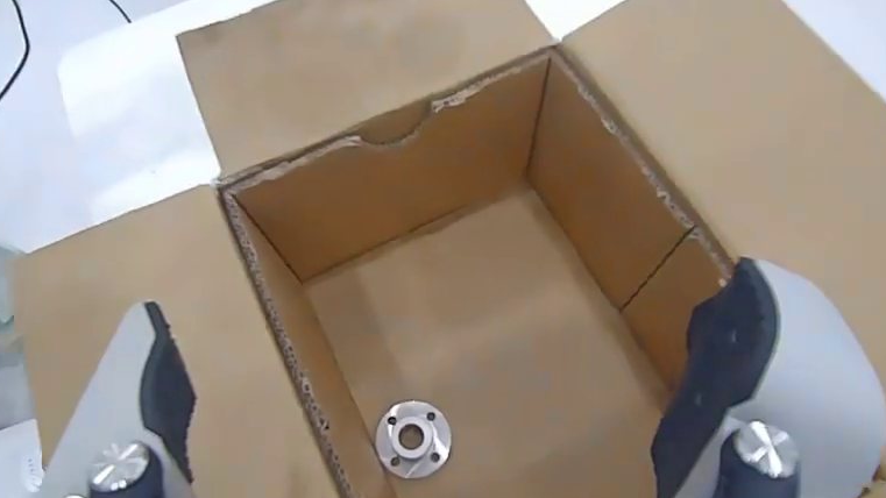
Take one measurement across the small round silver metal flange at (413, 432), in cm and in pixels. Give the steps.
Actual size ≈ 5.6 cm
Opposite edges: (413, 400), (413, 478)
Size in the image = 478 − 400 = 78 px
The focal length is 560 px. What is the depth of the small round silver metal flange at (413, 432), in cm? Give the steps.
Distance = focal length × actual size ÷ size in the image = 560 × 5.6 ÷ 78 = 40.2 cm
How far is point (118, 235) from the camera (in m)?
0.311
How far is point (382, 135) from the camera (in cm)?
35.5
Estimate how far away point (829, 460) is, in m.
0.080
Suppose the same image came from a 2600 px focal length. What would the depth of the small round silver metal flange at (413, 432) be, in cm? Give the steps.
Distance = focal length × actual size ÷ size in the image = 2600 × 5.6 ÷ 78 = 186.7 cm
